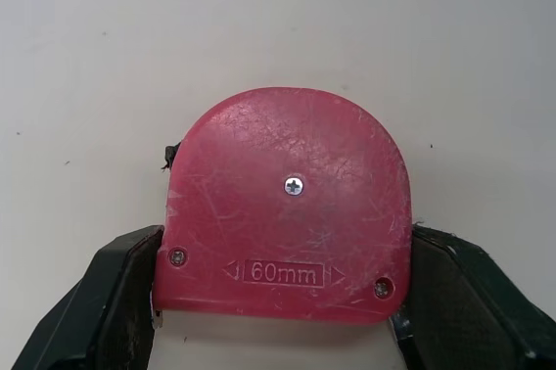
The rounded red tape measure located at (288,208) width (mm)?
55
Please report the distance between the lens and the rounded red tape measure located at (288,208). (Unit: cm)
8.6
